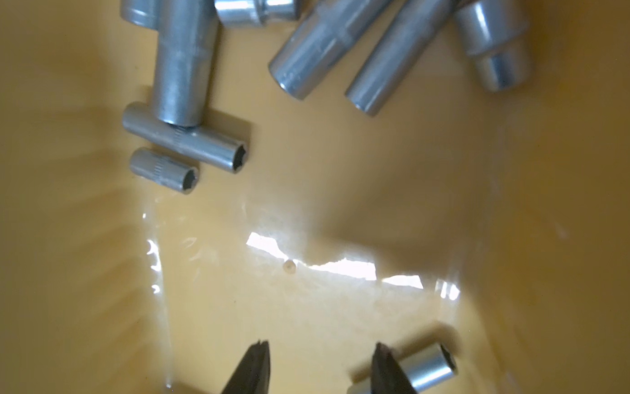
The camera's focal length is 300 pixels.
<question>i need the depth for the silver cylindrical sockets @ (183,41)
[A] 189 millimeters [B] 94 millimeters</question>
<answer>B</answer>
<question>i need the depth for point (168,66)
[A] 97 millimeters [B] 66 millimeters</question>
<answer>A</answer>
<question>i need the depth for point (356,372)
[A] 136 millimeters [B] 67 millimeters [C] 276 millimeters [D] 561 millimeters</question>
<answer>A</answer>
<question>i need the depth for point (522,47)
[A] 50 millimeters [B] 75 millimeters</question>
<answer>B</answer>
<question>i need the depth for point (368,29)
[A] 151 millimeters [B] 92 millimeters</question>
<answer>B</answer>
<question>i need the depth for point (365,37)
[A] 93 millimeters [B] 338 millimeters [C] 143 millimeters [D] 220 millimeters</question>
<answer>A</answer>
